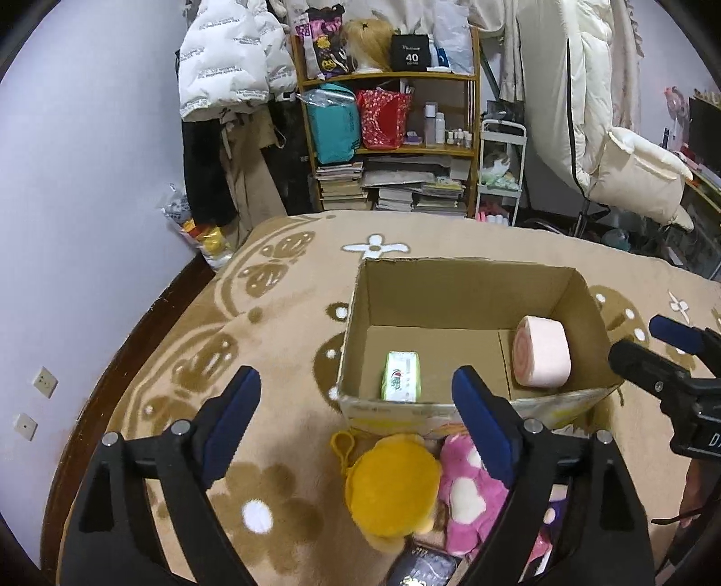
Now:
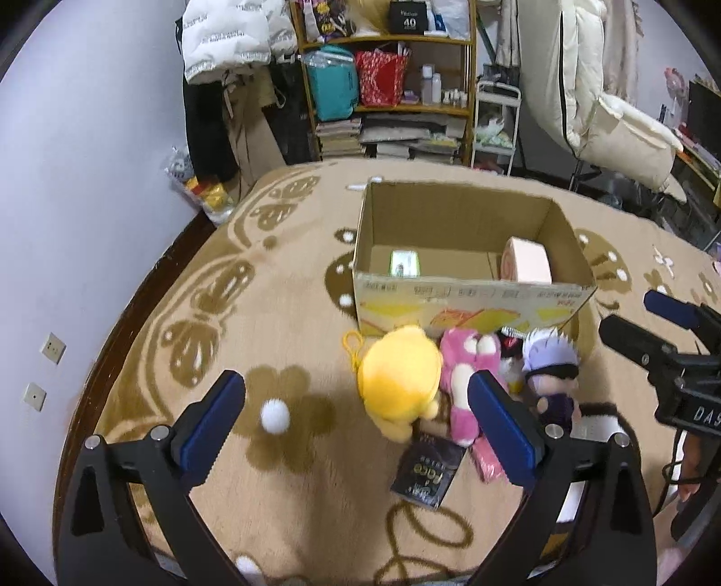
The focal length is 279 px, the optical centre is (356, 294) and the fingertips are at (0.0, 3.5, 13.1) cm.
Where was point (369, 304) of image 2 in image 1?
[359, 419]
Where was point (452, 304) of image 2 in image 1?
[456, 419]
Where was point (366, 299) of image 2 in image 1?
[355, 415]
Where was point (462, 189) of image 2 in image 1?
[471, 265]
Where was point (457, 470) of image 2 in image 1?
[449, 579]
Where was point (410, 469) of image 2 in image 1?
[400, 580]
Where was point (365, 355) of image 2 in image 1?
[354, 465]
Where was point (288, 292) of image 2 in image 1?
[273, 378]
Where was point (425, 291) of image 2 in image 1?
[424, 413]
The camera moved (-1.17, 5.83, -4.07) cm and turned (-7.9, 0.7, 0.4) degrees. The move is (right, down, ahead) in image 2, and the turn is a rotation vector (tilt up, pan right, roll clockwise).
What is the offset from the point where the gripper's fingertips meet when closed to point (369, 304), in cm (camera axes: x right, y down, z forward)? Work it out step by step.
Match in image 1: (359, 419)
Lens distortion: too large to triangulate
Depth by eye ≈ 25.2 cm
Right of the camera = (x − centre x) × depth / focal length = (369 − 356) × 25.2 / 279 = 1.2 cm
Down from the camera = (y − centre y) × depth / focal length = (304 − 294) × 25.2 / 279 = 0.9 cm
Offset = (right, down, depth) − fingertips = (1.2, 0.9, 25.2) − (0.0, 3.5, 13.1) = (1.2, -2.6, 12.1) cm
Between the fingers? no
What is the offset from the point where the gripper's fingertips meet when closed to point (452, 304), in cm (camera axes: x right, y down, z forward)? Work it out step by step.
Match in image 1: (456, 419)
Lens distortion: too large to triangulate
Depth by eye ≈ 23.7 cm
Right of the camera ≈ 8.5 cm
Down from the camera ≈ 0.9 cm
Offset = (right, down, depth) − fingertips = (8.5, 0.9, 23.7) − (0.0, 3.5, 13.1) = (8.5, -2.6, 10.6) cm
Between the fingers? no
